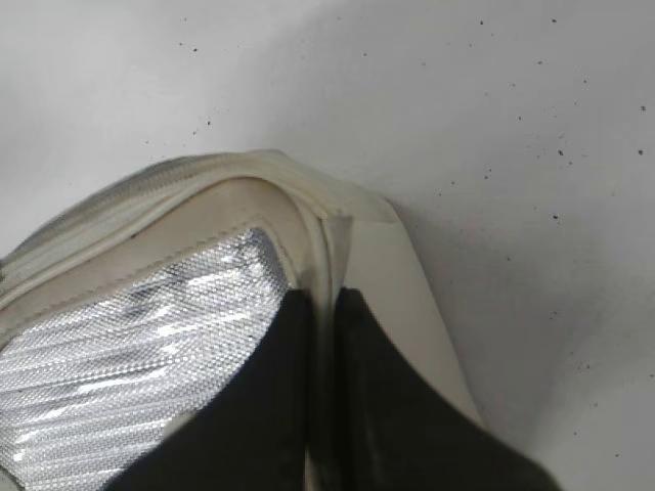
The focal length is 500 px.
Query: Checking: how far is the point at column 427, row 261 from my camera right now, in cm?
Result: 21.6 centimeters
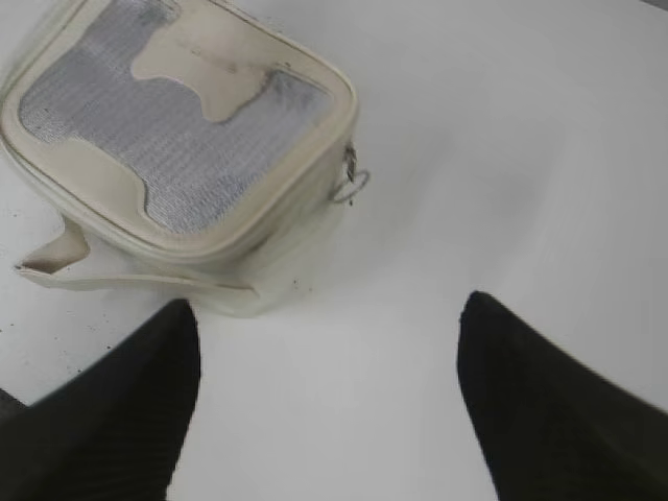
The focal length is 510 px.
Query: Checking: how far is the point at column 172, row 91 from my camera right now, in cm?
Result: 27.2 centimeters
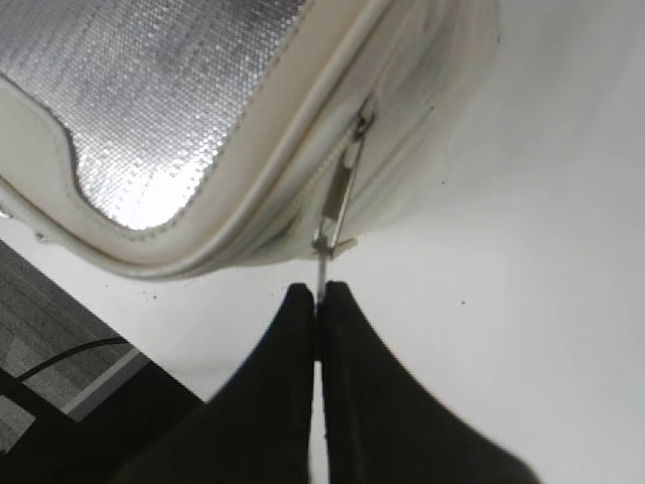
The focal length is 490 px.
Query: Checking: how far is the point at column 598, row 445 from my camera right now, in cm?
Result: 19.0 centimeters
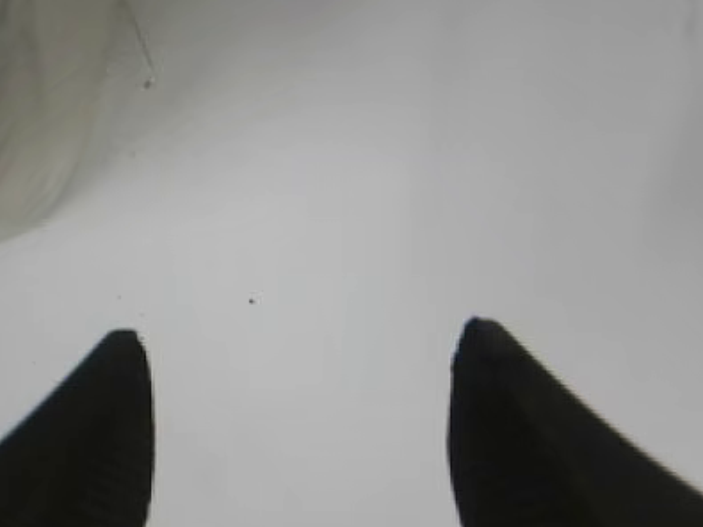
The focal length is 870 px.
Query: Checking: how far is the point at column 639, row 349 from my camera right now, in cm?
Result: 17.5 centimeters
